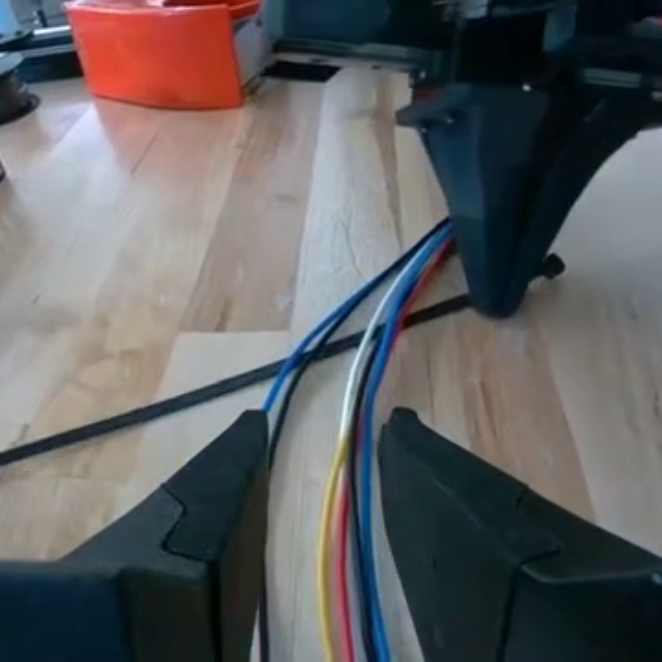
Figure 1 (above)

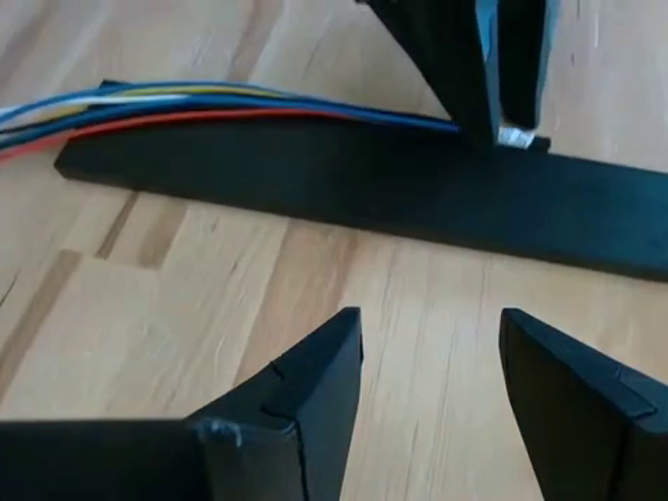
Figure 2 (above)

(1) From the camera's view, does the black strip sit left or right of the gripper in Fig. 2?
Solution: right
